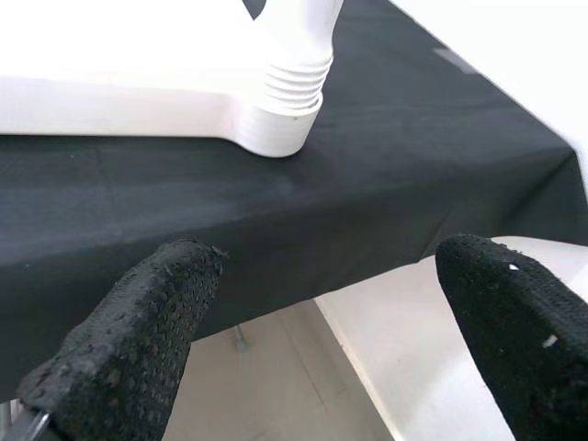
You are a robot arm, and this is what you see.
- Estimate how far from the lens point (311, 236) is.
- 252 mm
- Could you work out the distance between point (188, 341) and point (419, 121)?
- 320 mm
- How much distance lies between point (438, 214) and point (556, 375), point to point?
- 278 mm
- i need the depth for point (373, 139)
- 303 mm
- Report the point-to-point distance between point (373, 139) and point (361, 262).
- 101 mm
